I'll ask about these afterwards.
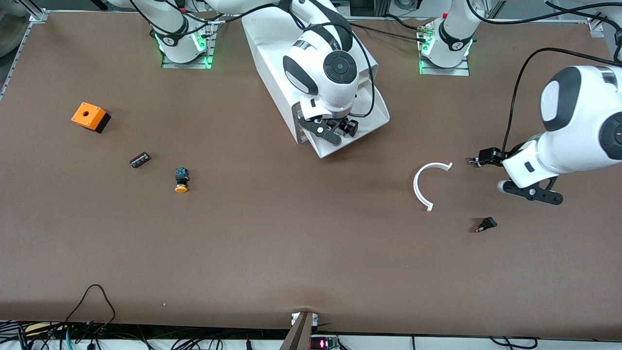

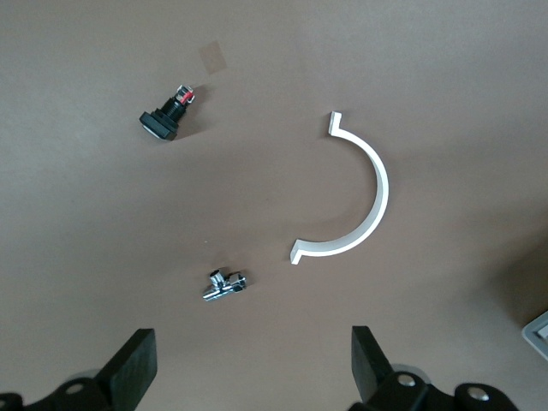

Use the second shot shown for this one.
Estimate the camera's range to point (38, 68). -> 365 mm.
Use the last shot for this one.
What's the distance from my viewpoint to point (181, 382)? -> 519 mm.
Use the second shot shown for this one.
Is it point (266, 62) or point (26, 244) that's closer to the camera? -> Point (266, 62).
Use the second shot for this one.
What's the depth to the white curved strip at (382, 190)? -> 397 mm.
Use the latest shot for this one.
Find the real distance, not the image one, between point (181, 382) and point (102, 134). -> 388 mm.
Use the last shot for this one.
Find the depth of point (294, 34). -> 355 mm.
